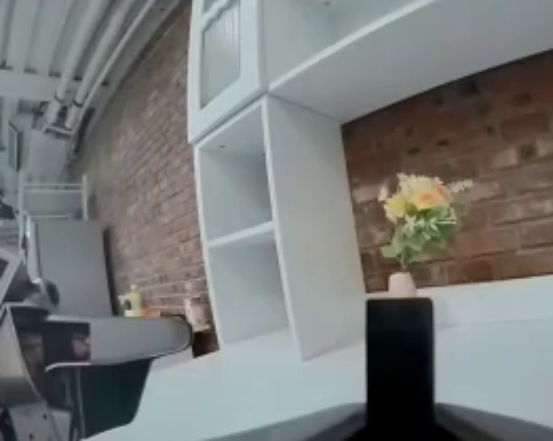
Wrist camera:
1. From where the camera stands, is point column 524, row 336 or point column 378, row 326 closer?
point column 378, row 326
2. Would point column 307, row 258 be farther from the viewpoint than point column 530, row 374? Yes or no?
yes
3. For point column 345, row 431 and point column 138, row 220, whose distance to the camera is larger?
point column 138, row 220
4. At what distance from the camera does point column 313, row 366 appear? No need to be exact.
51 centimeters
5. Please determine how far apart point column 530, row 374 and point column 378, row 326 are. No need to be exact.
33 centimeters
